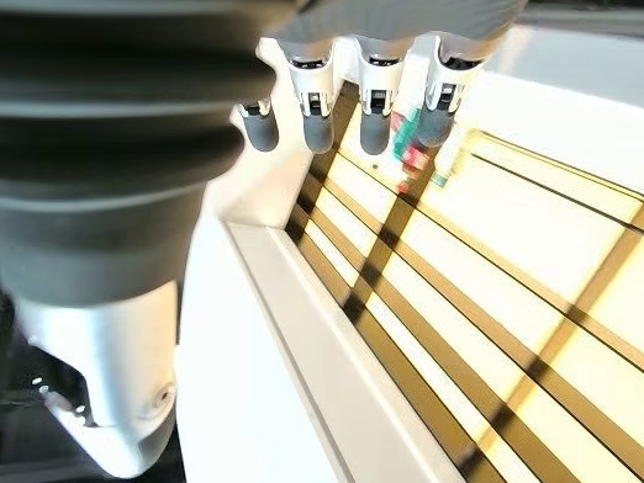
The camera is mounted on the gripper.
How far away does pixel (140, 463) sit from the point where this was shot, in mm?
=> 92 mm
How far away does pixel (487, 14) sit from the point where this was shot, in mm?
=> 90 mm
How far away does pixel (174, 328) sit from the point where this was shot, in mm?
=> 81 mm
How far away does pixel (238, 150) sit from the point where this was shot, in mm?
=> 65 mm
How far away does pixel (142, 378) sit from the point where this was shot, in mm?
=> 75 mm
